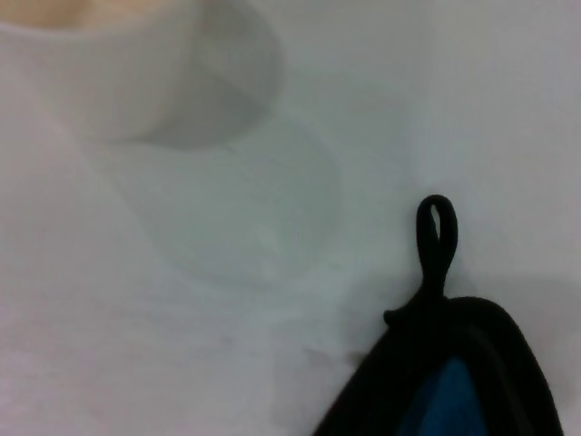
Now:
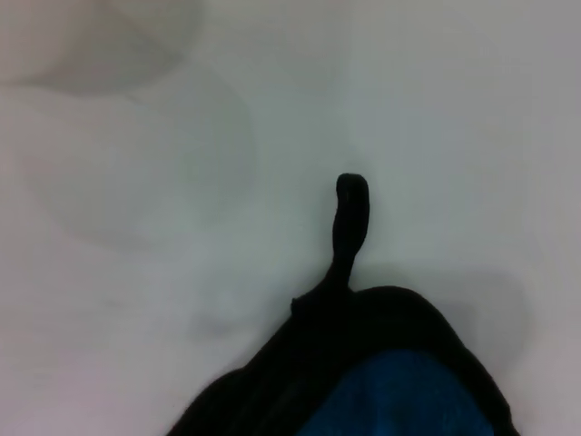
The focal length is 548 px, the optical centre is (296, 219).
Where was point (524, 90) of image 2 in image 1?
out of view
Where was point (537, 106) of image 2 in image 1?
out of view
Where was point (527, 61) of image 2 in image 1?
out of view
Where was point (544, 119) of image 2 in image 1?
out of view
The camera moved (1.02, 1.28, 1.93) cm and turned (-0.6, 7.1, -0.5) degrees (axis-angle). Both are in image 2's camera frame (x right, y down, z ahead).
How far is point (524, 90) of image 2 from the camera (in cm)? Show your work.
In image 1: out of view, so can't triangulate
Estimated depth ≈ 22.7 cm
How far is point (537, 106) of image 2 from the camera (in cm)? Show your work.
In image 1: out of view, so can't triangulate
Estimated depth ≈ 22.8 cm
